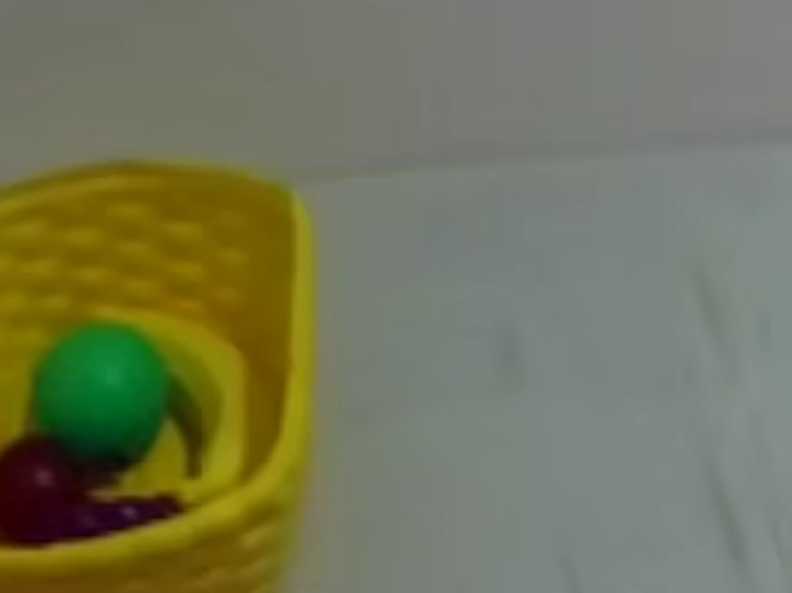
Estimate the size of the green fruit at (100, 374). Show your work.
True size ≈ 6.1 cm
Edge pixels: (100, 324), (100, 461)
Apparent size = 461 - 324 = 137 px
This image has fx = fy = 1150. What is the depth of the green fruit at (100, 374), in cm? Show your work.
Distance = focal length * true size / apparent size = 1150 * 6.1 / 137 = 51.2 cm
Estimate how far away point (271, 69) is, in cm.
64.3
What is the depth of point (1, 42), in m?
0.617
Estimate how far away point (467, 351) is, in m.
0.580
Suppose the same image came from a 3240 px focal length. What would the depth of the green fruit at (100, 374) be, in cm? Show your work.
Distance = focal length * true size / apparent size = 3240 * 6.1 / 137 = 144.3 cm
